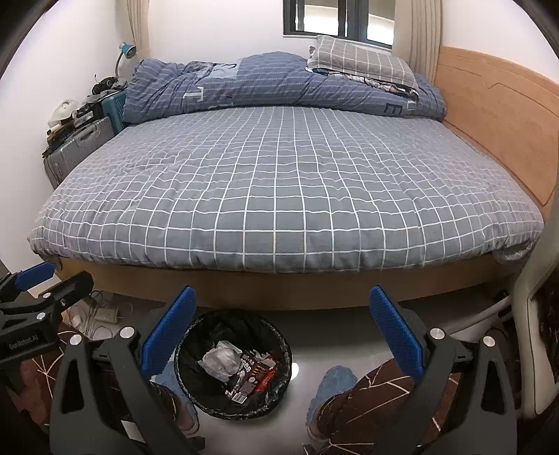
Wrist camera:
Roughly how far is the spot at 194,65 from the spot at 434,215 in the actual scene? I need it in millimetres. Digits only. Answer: 1458
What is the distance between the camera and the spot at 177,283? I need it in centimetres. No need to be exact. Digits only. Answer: 44
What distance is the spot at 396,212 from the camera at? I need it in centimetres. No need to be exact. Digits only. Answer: 38
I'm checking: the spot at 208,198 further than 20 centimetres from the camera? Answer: Yep.
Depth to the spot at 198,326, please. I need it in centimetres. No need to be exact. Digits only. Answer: 48
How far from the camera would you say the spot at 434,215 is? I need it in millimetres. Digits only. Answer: 367
